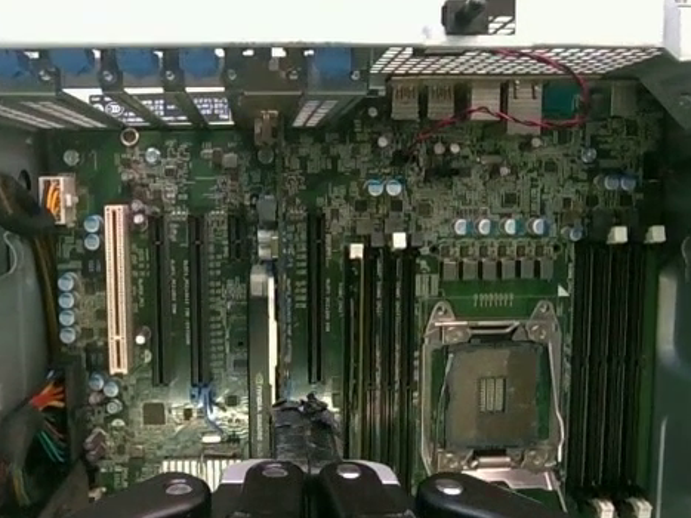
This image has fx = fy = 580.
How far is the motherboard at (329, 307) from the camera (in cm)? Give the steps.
Actual span ~ 31.5 cm
Opposite edges: (59, 307), (651, 307)
Span in pixels = 651 - 59 = 592 px
Depth = focal length * actual span / span in pixels = 580 * 31.5 / 592 = 30.9 cm
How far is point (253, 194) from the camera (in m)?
0.303
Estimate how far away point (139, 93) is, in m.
0.201
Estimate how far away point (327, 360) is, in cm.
31.1
